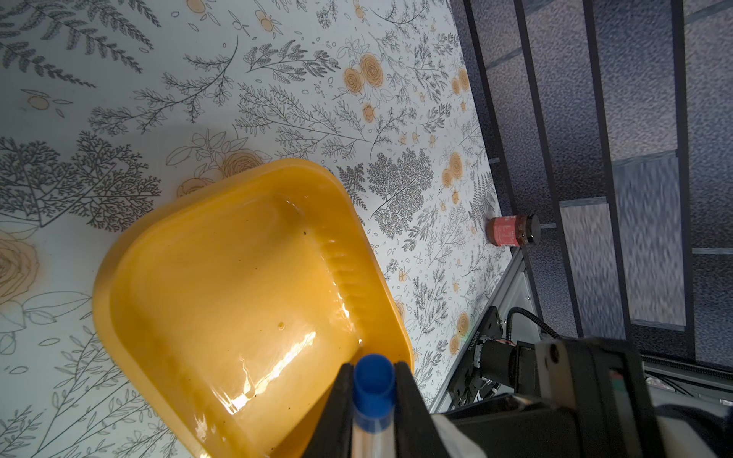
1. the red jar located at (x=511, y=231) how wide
2.2 inches
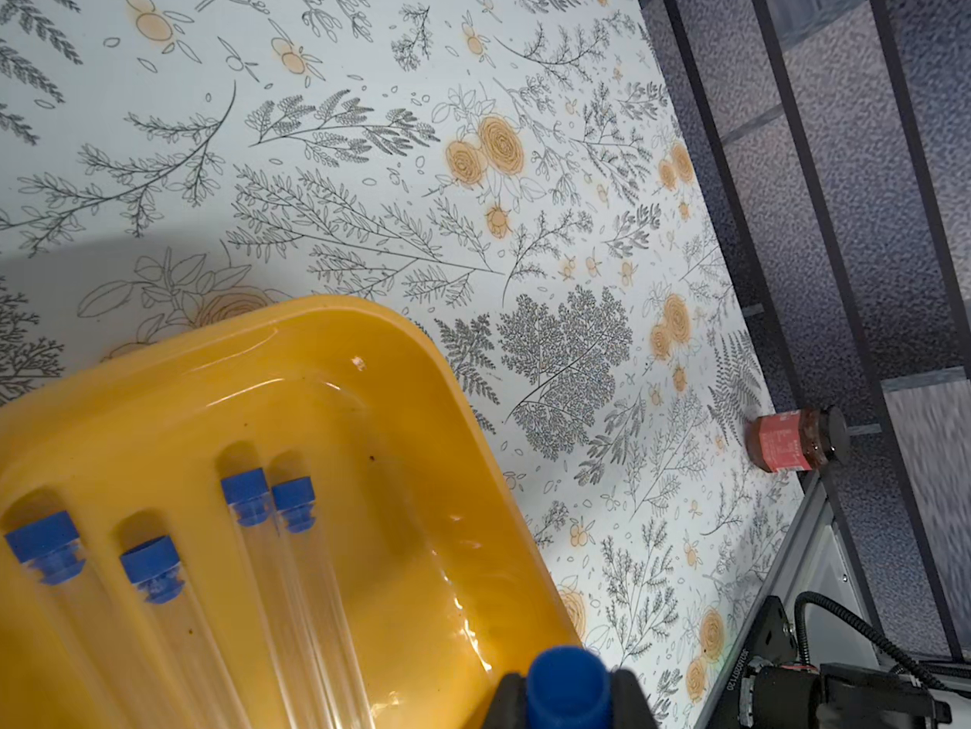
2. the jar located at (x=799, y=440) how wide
2.2 inches
